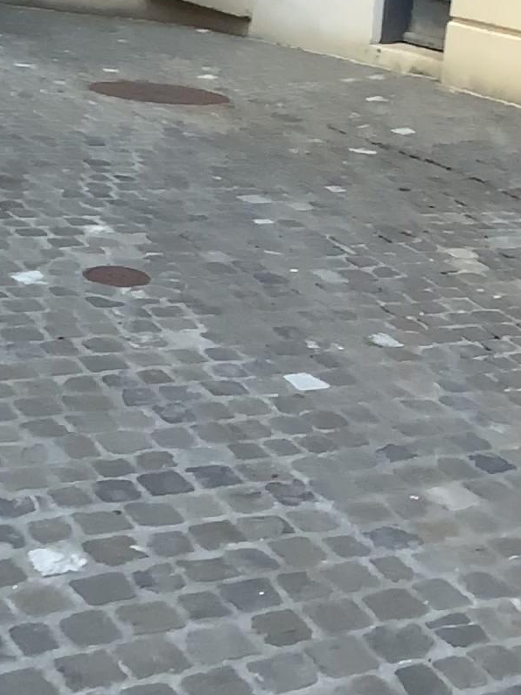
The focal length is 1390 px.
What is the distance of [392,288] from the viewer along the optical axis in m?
4.06

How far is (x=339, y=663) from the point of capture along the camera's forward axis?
2.21 m

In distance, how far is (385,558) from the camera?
2554 millimetres

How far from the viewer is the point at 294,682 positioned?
215 cm

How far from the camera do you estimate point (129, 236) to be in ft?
13.6

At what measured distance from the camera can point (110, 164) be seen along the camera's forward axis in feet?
16.1

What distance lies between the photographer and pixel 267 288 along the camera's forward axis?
12.8 feet

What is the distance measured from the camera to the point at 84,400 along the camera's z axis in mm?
3026

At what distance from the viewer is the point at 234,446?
9.57ft
